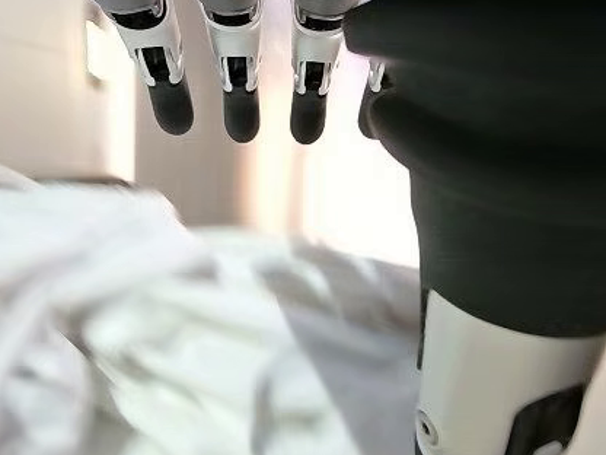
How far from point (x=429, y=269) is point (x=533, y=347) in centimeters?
1.7
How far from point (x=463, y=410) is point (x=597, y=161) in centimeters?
4.0
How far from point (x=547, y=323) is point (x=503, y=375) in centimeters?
1.1
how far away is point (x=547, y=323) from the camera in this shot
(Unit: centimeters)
6.3
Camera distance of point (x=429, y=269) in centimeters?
7.1
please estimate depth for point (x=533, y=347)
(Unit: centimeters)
6.6
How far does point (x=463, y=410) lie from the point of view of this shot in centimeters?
6.9
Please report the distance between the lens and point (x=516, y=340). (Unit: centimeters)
6.7
